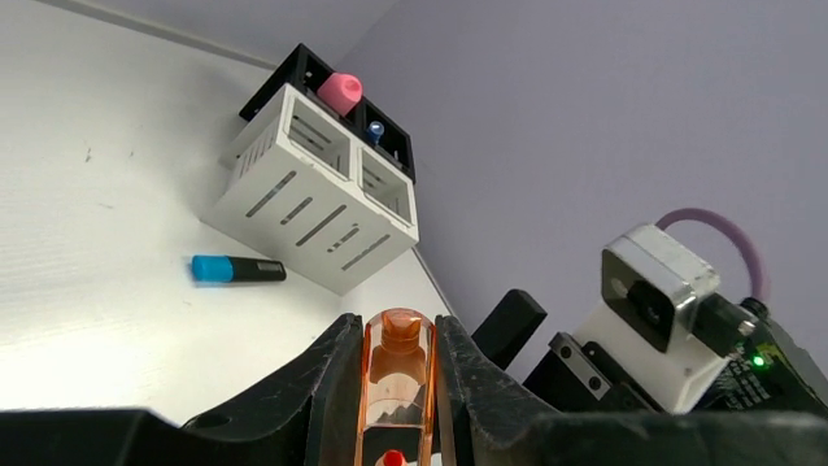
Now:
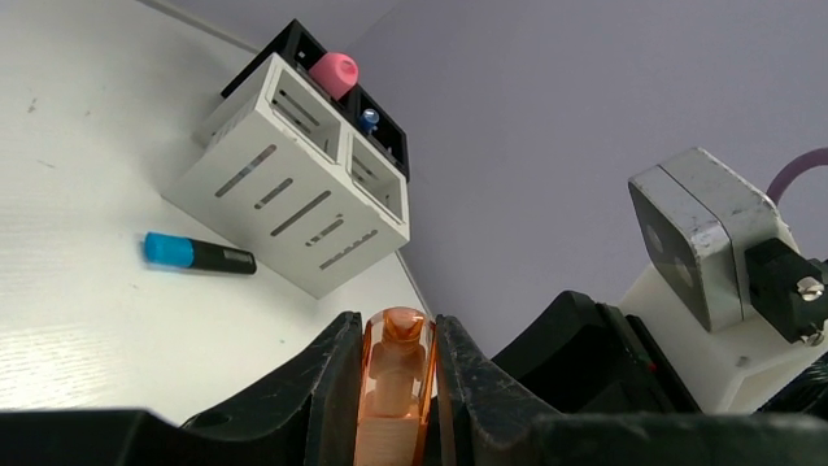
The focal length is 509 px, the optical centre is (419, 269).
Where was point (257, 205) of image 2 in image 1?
[283, 221]
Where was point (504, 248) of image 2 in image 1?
[510, 233]
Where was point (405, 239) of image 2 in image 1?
[415, 240]
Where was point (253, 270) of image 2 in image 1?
[284, 277]
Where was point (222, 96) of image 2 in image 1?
[242, 118]
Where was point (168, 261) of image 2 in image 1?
[212, 278]
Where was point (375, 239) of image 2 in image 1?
[389, 242]
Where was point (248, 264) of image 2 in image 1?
[279, 272]
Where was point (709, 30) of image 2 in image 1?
[692, 16]
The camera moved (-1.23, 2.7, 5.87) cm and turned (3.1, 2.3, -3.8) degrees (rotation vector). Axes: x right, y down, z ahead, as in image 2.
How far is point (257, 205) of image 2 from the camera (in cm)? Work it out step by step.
Same point in image 1: (283, 221)
Lens distortion: small
Corrected for the turn = (283, 221) rotated by (-3.1, -2.3, 3.8) degrees = (264, 239)
Shift in y = 239 − 205 = 34 px
Pixels from centre = 239 − 269 = -30 px
Depth = (focal length × move down − pixels from centre × move ahead) / shift = (509 × 2.7 − (-30) × 5.87) / 34 = (1374.3 − (-176.1)) / 34 = 1550.4 / 34 = 45.6 cm
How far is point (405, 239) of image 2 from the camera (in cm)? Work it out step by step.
Same point in image 1: (415, 240)
Lens distortion: small
Corrected for the turn = (415, 240) rotated by (-3.1, -2.3, 3.8) degrees = (396, 267)
Shift in y = 267 − 239 = 28 px
Pixels from centre = 267 − 269 = -2 px
Depth = (focal length × move down − pixels from centre × move ahead) / shift = (509 × 2.7 − (-2) × 5.87) / 28 = (1374.3 − (-11.74)) / 28 = 1386.04 / 28 = 49.5 cm
